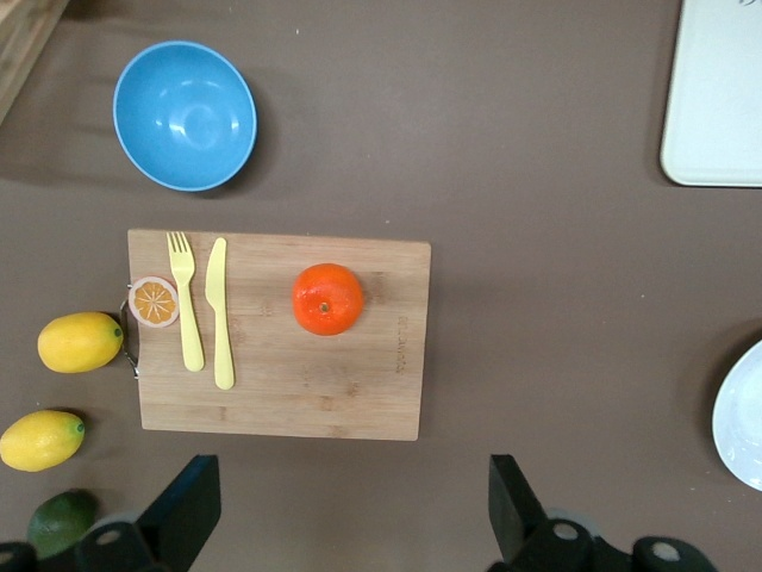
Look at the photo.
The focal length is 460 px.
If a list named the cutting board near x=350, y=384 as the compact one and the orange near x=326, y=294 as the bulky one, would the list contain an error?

yes

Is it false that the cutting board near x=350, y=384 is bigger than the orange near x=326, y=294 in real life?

no

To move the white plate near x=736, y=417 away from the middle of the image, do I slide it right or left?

right

